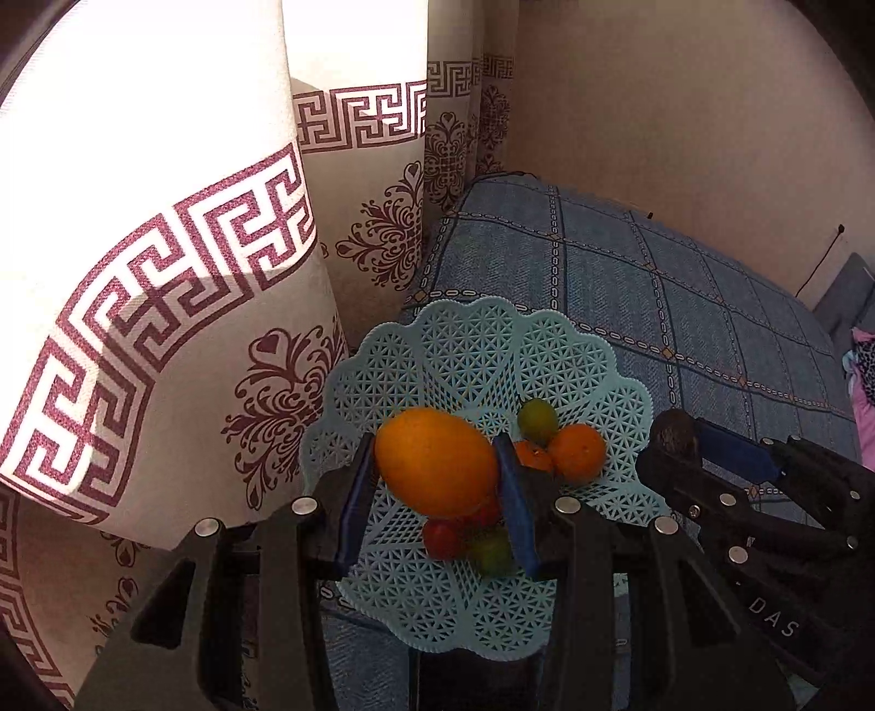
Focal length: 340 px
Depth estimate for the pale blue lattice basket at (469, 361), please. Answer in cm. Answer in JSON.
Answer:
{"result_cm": 24.0}
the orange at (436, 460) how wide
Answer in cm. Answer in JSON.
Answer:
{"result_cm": 4.2}
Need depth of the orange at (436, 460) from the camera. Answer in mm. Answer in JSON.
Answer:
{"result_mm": 99}
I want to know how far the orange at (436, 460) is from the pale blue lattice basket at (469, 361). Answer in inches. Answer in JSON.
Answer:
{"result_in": 5.7}
